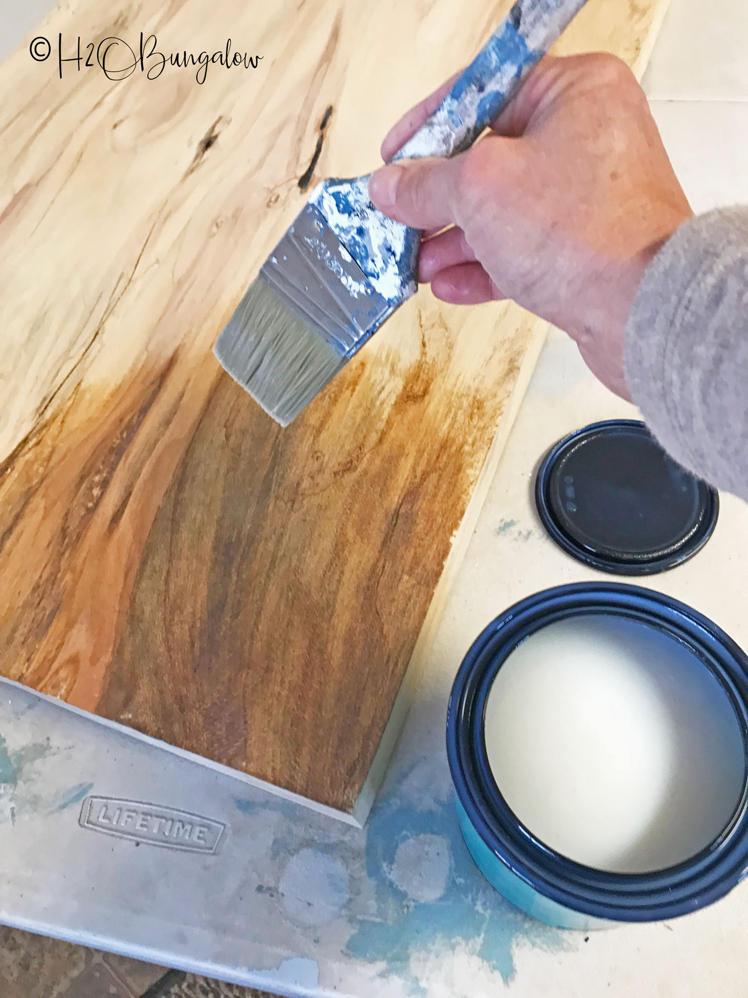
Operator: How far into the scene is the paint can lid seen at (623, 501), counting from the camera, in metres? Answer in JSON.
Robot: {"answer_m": 0.477}
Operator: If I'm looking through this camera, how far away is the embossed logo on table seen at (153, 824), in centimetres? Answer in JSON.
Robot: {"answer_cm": 45.1}
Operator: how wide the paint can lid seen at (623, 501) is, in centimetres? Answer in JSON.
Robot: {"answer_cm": 8.8}
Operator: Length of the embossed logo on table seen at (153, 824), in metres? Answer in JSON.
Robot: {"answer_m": 0.065}
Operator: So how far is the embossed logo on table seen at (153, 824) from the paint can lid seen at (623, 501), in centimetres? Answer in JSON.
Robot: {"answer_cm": 26.3}
